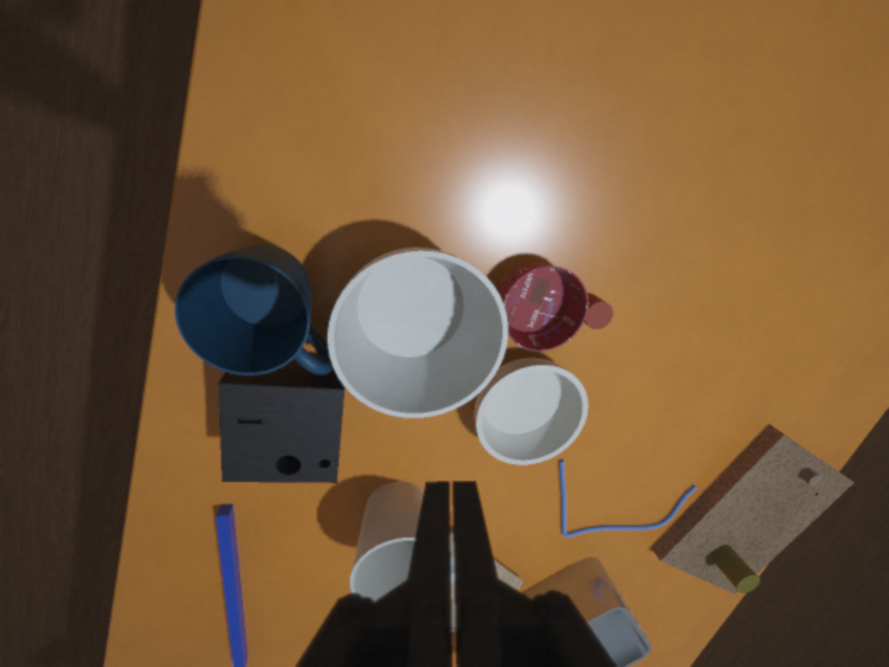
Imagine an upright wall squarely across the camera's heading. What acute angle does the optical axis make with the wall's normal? 66 degrees
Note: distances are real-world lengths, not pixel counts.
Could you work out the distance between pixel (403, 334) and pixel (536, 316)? 12 cm
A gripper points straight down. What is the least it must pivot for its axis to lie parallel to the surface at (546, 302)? 90 degrees
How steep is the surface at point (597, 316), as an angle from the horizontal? 0 degrees
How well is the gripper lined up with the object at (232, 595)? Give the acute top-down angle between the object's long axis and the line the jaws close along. 83 degrees
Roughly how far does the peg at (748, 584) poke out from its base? 4 cm
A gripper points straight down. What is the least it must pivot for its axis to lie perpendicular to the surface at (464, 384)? 83 degrees
